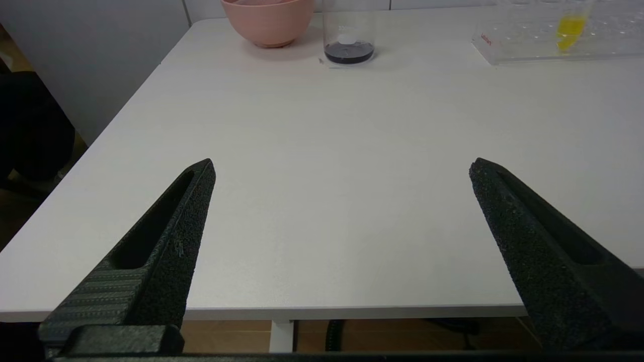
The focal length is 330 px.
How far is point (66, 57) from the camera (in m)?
0.730
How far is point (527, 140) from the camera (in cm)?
32.5
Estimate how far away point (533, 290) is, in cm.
8.4
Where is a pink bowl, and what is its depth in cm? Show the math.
Pixel: (271, 24)
Edges: (231, 23), (308, 23)
Span in pixels = 308 − 231 = 77 px
True span ≈ 11.7 cm
Distance from the camera = focal length × true span ÷ span in pixels = 330 × 11.7 ÷ 77 = 50.1 cm
